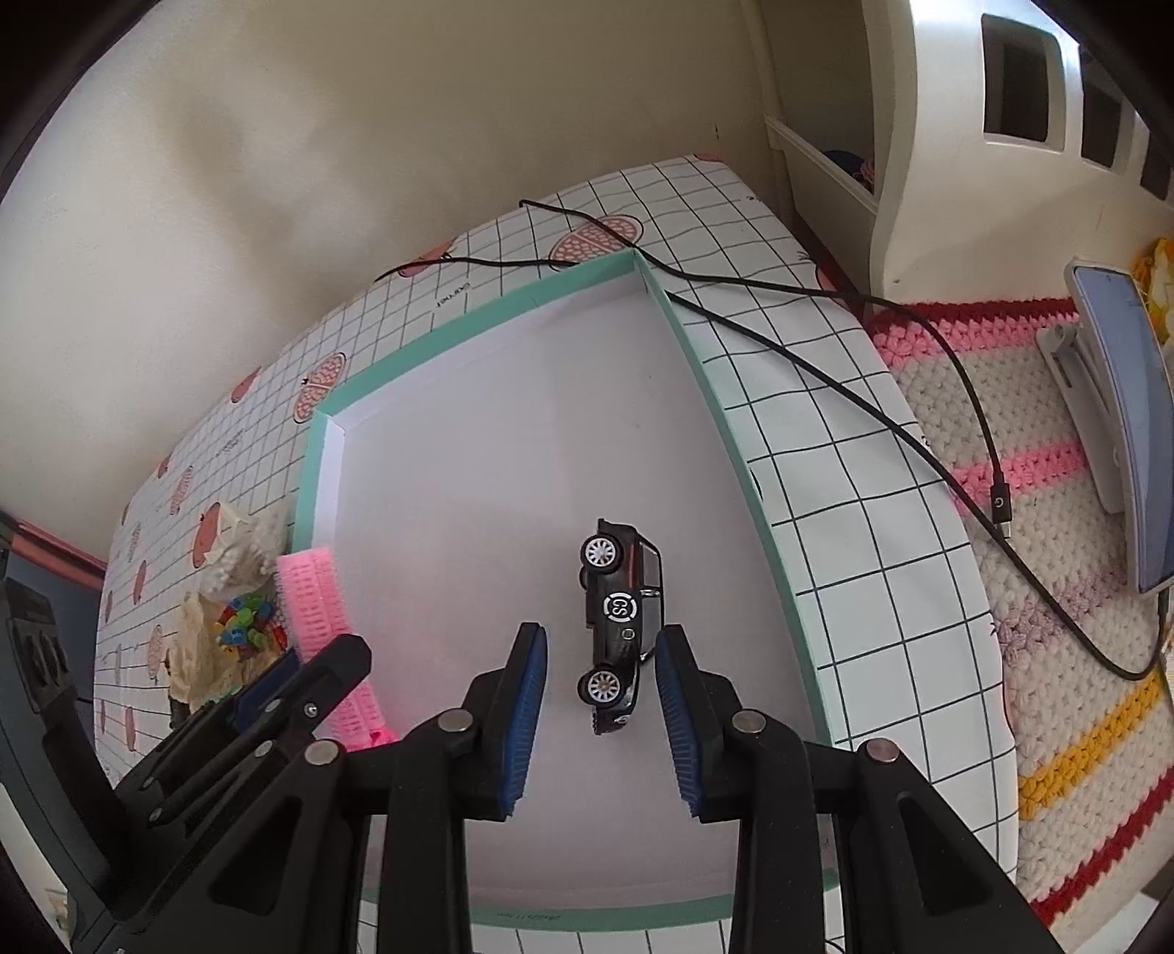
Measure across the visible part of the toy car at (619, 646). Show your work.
True span ≈ 6.7 cm
Edges: (618, 728), (622, 524)
Apparent span = √((622 − 618)² + (728 − 524)²) = 204 px
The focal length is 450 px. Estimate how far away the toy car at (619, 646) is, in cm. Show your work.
Depth = focal length × true span ÷ apparent span = 450 × 6.7 ÷ 204 = 14.8 cm
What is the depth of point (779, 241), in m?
0.220
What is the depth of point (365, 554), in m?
0.228
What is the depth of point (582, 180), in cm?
36.0
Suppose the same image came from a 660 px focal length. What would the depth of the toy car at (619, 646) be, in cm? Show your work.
Depth = focal length × true span ÷ apparent span = 660 × 6.7 ÷ 204 = 21.7 cm
